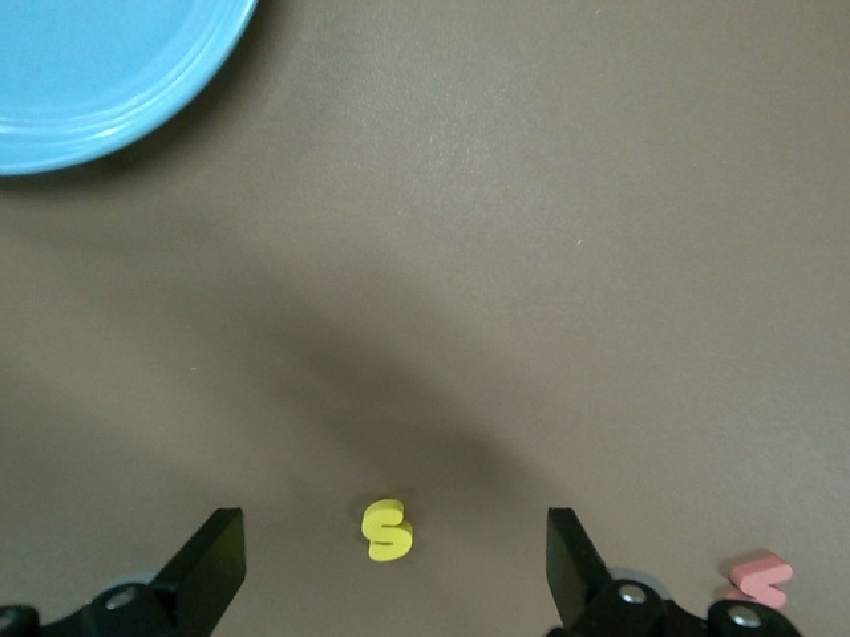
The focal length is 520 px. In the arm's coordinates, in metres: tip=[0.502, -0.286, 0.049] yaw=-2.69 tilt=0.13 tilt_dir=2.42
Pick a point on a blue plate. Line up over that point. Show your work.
Blue plate: pixel (93, 80)
Where the gripper would land: (398, 441)
Gap right in the picture: about -0.104 m
Gap up in the picture: about 0.145 m
Picture right, in the arm's axes = (cos(yaw), sin(yaw)) = (cos(-2.69), sin(-2.69)) = (-0.900, -0.436)
Picture up, in the arm's axes = (-sin(yaw), cos(yaw)) = (0.436, -0.900)
Move = gap right * picture right + gap up * picture up = -0.104 * (-0.900, -0.436) + 0.145 * (0.436, -0.900) = (0.157, -0.085) m
New position = tip + move = (0.502, -0.286) + (0.157, -0.085) = (0.659, -0.371) m
Distance to move = sqrt(0.157^2 + (-0.085)^2) = 0.179 m
Lined up before the move (within 0.02 m)? 0.179 >= 0.02, so no
